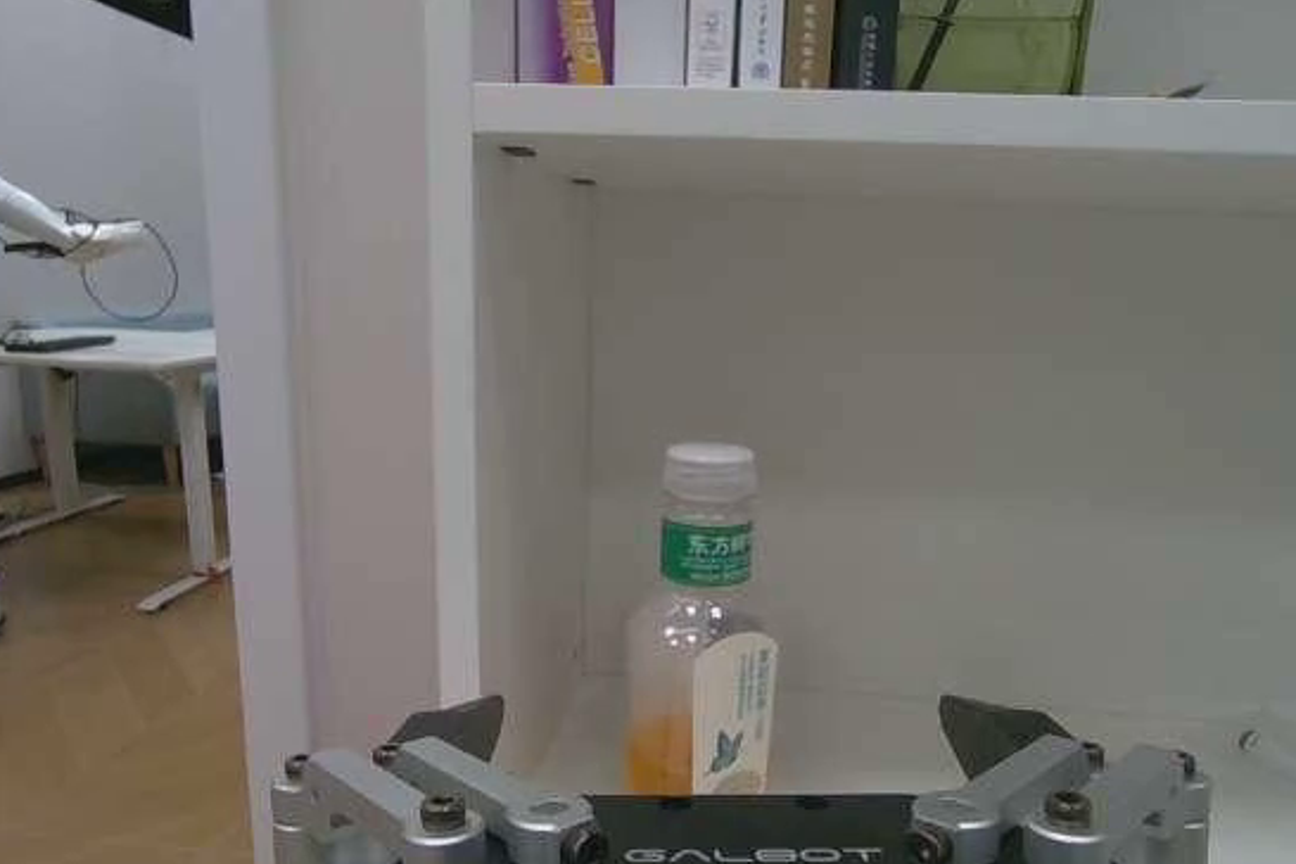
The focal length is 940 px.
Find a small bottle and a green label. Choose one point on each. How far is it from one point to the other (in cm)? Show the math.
Small bottle: at (701, 653), depth ≈ 39.6 cm
Green label: at (701, 556), depth ≈ 40.0 cm
Offset across the image ≈ 4.1 cm
Depth offset = 40.0 − 39.6 = 0.4 cm
Total distance = √(offset across the image² + depth offset²) = √(4.1² + 0.4²) = 4.1 cm
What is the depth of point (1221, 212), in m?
0.533
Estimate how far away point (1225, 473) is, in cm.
58.1
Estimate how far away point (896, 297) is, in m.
0.577
